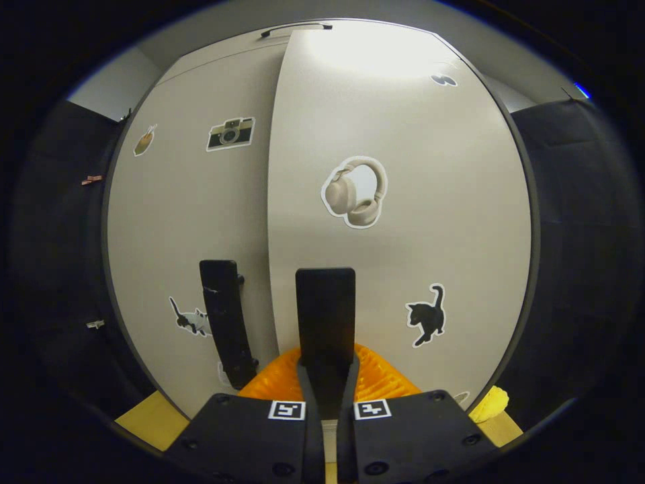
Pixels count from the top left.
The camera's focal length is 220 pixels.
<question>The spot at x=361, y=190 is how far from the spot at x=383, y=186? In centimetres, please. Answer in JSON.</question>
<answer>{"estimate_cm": 1.8}</answer>
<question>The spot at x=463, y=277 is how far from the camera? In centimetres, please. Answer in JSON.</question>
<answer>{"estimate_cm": 15.3}</answer>
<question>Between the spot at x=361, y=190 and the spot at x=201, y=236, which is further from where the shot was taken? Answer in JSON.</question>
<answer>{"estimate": "spot at x=201, y=236"}</answer>
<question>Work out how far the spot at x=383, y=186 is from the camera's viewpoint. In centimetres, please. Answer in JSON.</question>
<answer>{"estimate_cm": 15.2}</answer>
